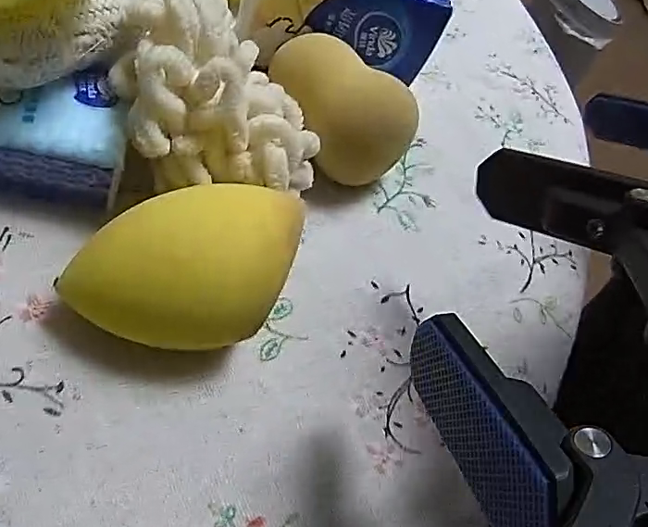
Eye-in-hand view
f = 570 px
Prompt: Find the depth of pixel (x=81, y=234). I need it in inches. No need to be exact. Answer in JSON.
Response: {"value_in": 6}

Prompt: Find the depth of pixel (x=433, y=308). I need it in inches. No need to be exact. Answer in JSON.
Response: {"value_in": 7}

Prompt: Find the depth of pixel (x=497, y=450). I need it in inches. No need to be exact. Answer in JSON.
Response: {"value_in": 3}

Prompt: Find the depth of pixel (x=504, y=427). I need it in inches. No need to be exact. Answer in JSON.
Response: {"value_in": 3}

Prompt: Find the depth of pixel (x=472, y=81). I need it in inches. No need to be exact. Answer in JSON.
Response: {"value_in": 11}

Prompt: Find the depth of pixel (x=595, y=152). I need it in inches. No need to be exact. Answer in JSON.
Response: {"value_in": 54}

